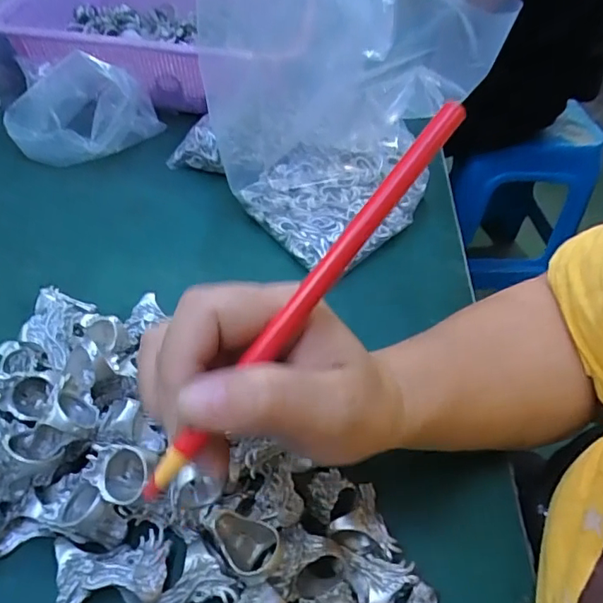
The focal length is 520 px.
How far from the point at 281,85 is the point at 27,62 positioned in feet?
0.815

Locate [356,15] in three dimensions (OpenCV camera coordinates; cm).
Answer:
(3.5, -18.2, 33.4)

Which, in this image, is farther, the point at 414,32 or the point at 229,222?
the point at 229,222

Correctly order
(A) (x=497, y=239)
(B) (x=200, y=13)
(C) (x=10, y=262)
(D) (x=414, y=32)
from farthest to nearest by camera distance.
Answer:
(A) (x=497, y=239), (B) (x=200, y=13), (C) (x=10, y=262), (D) (x=414, y=32)

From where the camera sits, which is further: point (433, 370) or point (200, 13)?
point (200, 13)

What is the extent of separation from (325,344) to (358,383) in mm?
18

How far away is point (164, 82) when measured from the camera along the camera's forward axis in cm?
50.7

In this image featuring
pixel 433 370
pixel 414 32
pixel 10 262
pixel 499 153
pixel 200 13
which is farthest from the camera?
pixel 499 153

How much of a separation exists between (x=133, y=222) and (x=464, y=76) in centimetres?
28.2

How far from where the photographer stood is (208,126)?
1.530 ft

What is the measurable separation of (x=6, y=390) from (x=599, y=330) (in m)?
0.299

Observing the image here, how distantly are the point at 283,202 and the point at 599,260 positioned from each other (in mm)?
239

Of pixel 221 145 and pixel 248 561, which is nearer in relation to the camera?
pixel 248 561

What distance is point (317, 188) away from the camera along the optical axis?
1.409ft

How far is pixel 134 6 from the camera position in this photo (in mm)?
631

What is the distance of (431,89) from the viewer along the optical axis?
36.8 centimetres

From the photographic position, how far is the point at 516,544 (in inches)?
11.05

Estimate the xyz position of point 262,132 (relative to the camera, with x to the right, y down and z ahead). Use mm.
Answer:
(-35, -150, 464)

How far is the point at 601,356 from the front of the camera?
0.274 meters

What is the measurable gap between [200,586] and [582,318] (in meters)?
0.234

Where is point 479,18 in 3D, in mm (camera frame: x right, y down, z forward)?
(103, -164, 304)

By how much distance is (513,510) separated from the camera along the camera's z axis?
0.964ft

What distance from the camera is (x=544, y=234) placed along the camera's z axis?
4.662ft
